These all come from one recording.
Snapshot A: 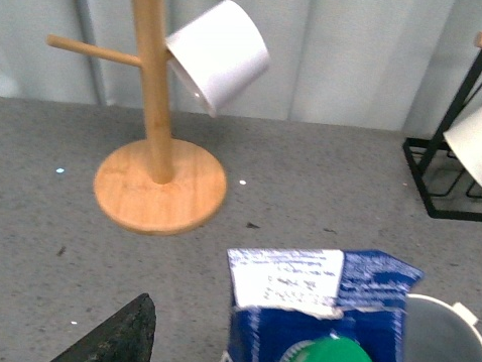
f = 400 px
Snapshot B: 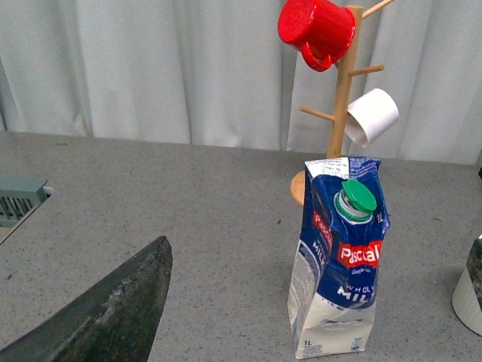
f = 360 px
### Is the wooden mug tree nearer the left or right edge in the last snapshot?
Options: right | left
right

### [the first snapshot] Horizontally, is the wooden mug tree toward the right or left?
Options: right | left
left

